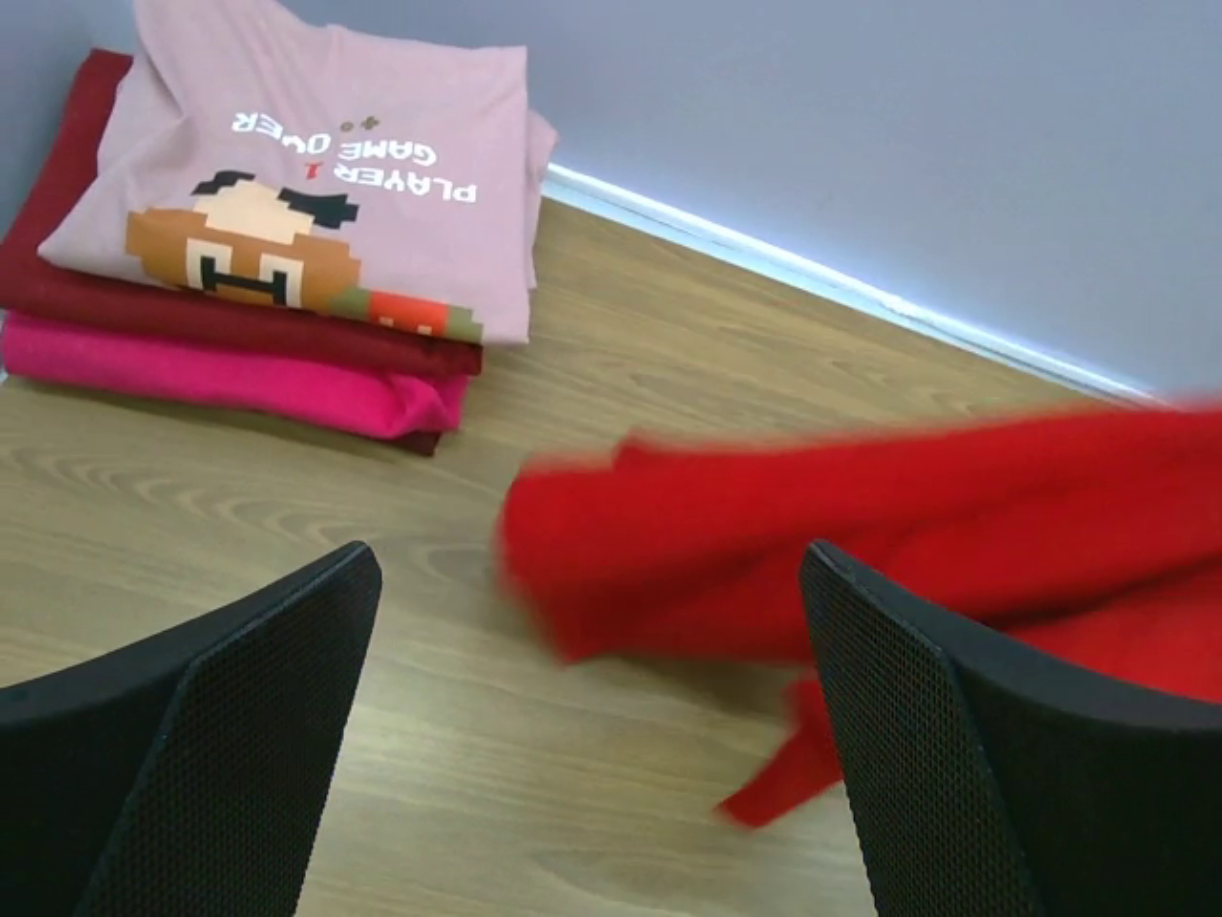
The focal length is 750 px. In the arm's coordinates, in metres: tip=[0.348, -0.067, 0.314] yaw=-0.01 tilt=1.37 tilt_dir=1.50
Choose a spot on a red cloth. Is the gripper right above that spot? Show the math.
Red cloth: pixel (44, 291)
Where the gripper would land: (445, 750)
Error right in the picture ≈ -0.230 m
Error up in the picture ≈ 0.203 m
Picture right, in the arm's axes = (cos(yaw), sin(yaw)) = (cos(-0.01), sin(-0.01)) = (1.000, -0.010)
Picture up, in the arm's axes = (-sin(yaw), cos(yaw)) = (0.010, 1.000)
Move = error right × picture right + error up × picture up = -0.230 × (1.000, -0.010) + 0.203 × (0.010, 1.000) = (-0.228, 0.205) m
New position = tip + move = (0.348, -0.067) + (-0.228, 0.205) = (0.120, 0.138) m
Distance to move = √((-0.228)² + 0.205²) = 0.307 m
Lined up (within 0.02 m)? 0.307 ≥ 0.02, so no
